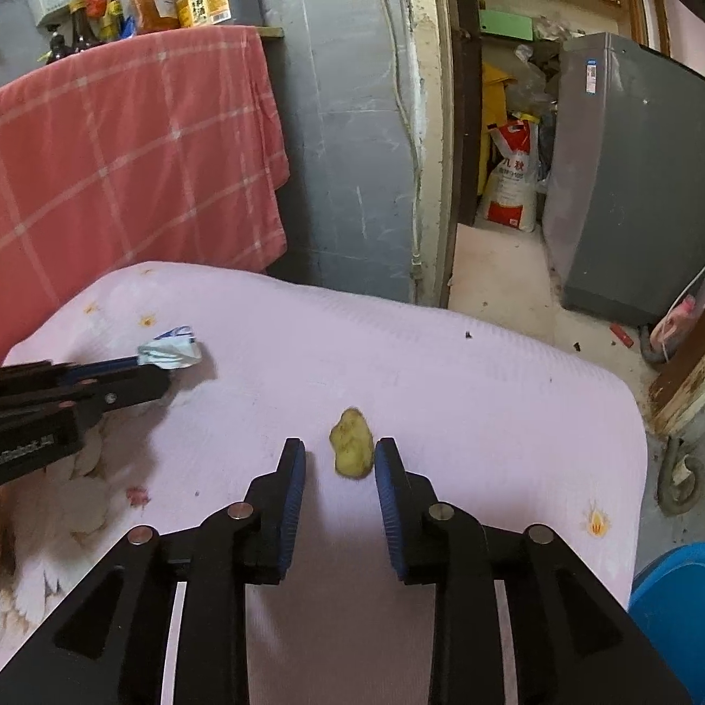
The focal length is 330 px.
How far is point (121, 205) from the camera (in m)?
0.274
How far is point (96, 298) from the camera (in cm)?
21.8
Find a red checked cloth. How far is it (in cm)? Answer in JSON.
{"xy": [94, 163], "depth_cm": 22.0}
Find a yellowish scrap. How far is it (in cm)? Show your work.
Pixel: (352, 442)
Edge pixels: (331, 447), (372, 440)
Apparent span = √((372 - 331)² + (447 - 440)²) = 42 px
Physical span ≈ 1.6 cm
Distance = focal length × physical span / apparent span = 330 × 1.6 / 42 = 12.6 cm
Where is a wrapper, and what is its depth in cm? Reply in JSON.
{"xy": [173, 350], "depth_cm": 14.8}
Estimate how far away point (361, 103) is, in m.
0.401
